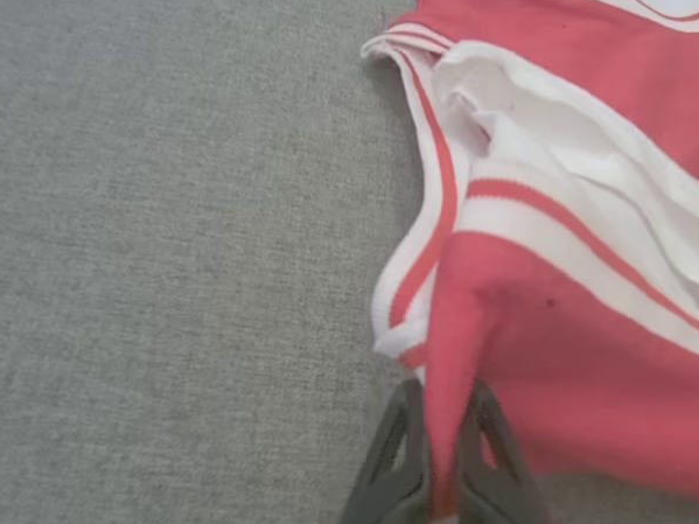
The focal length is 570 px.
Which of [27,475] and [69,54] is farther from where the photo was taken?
[69,54]

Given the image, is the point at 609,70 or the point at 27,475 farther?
the point at 609,70

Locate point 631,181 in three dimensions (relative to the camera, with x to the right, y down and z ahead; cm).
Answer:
(8.1, -2.4, 16.0)

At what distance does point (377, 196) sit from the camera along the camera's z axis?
175mm

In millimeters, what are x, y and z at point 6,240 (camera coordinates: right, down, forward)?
(-82, -4, 153)

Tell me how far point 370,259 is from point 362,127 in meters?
0.05

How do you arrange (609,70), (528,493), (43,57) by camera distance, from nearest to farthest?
(528,493)
(43,57)
(609,70)

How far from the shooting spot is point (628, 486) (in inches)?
5.32

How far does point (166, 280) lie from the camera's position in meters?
0.15

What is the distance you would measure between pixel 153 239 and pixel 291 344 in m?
0.04

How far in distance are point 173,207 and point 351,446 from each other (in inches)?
3.16

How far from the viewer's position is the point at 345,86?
20.1 cm

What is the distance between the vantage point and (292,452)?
13.2cm

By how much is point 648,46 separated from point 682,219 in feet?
0.37

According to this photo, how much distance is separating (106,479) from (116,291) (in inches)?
1.80

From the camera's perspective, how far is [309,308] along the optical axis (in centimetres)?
15.2

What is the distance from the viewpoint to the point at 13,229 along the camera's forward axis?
0.15 meters

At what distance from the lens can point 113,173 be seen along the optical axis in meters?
0.17

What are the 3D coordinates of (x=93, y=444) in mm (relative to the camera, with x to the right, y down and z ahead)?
(-55, 40, 129)

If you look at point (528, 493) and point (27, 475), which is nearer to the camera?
point (528, 493)

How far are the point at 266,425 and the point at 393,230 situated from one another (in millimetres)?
67

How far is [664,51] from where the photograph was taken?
234 millimetres

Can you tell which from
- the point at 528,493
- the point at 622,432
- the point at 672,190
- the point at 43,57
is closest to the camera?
the point at 528,493
